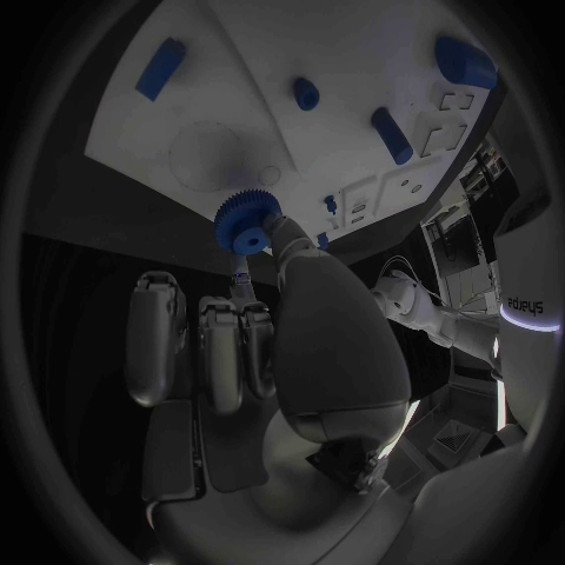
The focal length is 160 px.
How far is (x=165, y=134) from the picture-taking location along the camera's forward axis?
0.074 metres

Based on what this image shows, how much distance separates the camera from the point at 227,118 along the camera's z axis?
8.3cm

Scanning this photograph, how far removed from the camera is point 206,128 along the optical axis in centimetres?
8.4

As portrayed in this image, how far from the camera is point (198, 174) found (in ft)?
0.379

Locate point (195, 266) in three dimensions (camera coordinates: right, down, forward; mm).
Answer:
(-158, -23, 279)

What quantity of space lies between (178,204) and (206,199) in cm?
3.2

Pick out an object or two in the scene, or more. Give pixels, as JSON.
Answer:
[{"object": "board", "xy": [248, 84]}, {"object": "small blue gear", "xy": [244, 220]}]

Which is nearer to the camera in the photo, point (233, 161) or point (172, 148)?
point (172, 148)

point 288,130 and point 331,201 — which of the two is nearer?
point 288,130

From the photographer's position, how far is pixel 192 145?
90mm

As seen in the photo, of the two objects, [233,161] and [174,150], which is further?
[233,161]

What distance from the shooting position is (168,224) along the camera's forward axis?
0.520 feet

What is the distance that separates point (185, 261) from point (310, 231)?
230mm

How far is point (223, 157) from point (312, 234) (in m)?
0.222

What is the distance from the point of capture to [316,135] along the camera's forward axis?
100 mm

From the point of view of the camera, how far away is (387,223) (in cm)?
34.6

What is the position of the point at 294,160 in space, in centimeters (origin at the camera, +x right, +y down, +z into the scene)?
(1.4, -8.3, 12.0)

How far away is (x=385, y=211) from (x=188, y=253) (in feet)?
1.231
